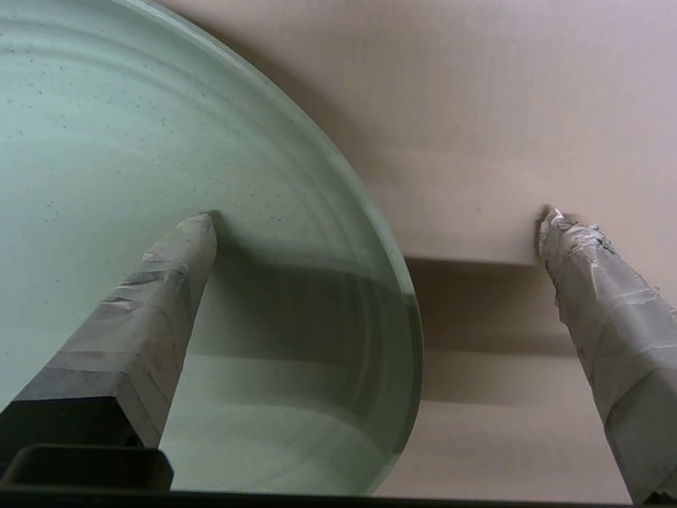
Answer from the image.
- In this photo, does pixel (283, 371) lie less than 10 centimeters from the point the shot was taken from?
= no
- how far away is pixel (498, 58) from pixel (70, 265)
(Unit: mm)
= 130
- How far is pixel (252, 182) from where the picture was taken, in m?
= 0.133
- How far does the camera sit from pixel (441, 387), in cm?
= 15.1
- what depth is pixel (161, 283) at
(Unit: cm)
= 10.2
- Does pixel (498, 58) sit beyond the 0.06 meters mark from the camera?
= yes
